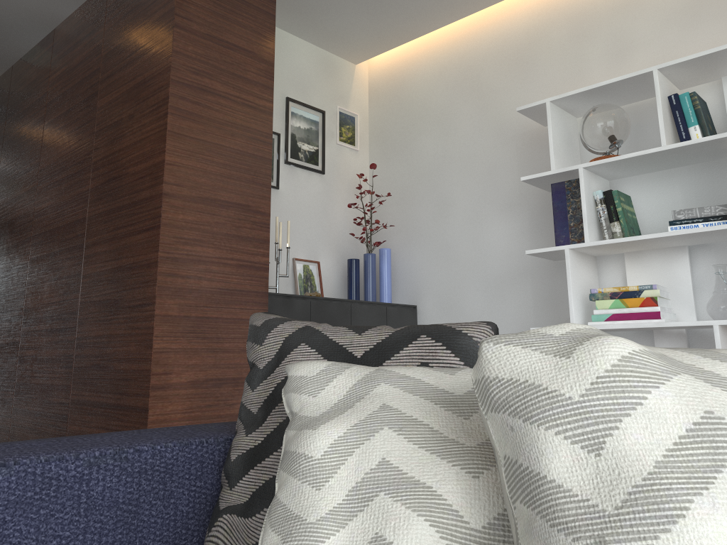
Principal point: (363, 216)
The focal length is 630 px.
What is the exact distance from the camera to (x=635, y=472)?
47 cm

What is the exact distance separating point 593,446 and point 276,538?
0.32m

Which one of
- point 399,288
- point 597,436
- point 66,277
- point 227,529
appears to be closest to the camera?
point 597,436

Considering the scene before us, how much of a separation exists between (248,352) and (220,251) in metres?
1.75

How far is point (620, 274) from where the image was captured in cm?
294

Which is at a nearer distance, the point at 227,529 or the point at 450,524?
the point at 450,524

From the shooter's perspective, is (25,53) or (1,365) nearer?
(1,365)

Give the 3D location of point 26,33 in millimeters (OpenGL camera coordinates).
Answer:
(-2046, 1111, -3810)

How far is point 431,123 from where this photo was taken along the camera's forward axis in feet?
12.7

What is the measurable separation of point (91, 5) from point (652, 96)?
9.59 ft

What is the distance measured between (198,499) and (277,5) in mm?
3082

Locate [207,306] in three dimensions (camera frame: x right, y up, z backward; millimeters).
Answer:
(-648, -373, -2606)

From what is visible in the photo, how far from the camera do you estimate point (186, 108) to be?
268cm

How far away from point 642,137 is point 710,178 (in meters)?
0.36

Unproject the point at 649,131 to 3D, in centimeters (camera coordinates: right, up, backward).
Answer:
(134, 40, -295)

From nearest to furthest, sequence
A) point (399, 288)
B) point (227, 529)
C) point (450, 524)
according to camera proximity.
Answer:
1. point (450, 524)
2. point (227, 529)
3. point (399, 288)

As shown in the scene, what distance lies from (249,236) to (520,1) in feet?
6.75

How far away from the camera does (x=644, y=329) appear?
8.88 feet

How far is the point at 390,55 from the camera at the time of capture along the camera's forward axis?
13.8 feet

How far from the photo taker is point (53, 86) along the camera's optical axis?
3605mm

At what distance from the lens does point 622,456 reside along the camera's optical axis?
484mm

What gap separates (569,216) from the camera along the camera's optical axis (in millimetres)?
2909

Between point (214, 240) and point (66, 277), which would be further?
point (66, 277)
